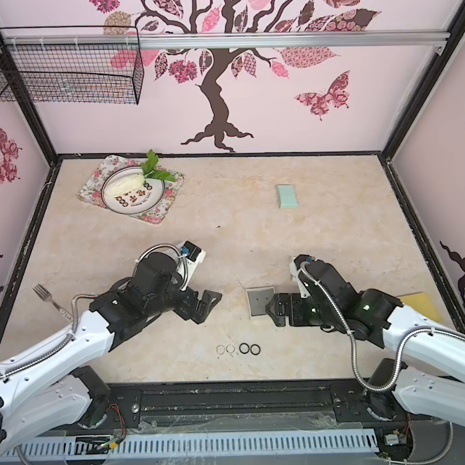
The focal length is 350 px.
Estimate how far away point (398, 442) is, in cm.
74.3
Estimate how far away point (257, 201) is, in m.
1.106
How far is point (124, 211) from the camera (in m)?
1.057
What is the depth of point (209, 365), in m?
0.810
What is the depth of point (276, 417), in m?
0.739
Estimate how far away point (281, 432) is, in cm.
73.1
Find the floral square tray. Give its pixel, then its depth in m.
(120, 184), 1.082 m
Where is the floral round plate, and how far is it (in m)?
(127, 191), 1.097 m
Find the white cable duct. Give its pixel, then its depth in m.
(233, 444), 0.713 m
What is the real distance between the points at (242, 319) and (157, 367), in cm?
22.9
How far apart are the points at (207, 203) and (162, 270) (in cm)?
50.1
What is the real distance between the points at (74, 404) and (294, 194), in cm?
77.7
